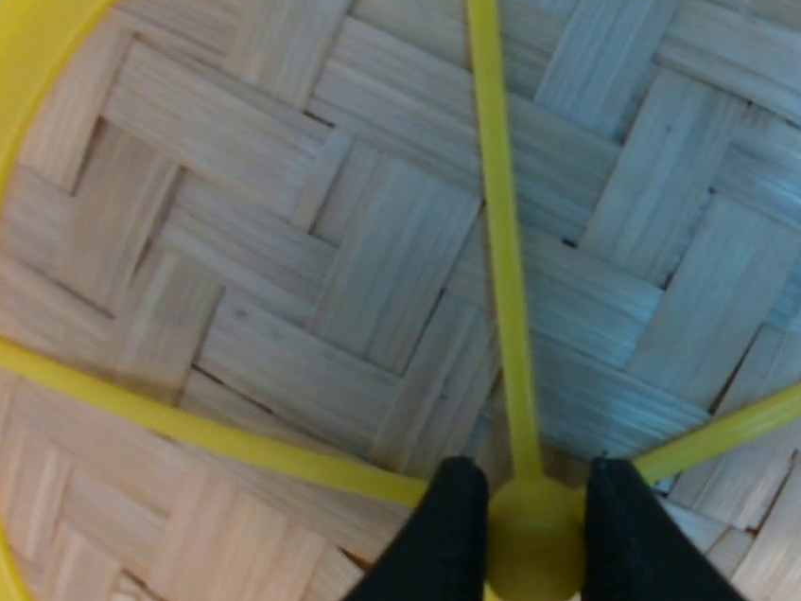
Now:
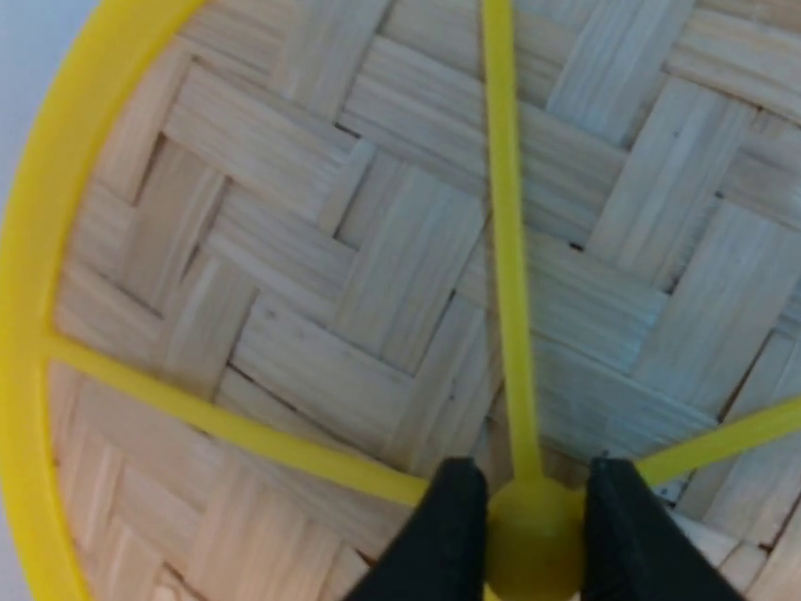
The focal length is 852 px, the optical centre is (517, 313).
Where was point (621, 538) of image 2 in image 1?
on the gripper
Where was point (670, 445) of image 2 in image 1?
moved
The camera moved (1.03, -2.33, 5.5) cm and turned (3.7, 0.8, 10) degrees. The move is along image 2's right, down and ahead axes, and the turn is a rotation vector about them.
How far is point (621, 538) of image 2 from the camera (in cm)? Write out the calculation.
In image 1: it moves with the camera, so can't triangulate
Depth by eye ≈ 9.4 cm
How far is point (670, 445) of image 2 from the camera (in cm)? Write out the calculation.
In image 1: it moved, so can't triangulate
Depth by eye ≈ 12.1 cm
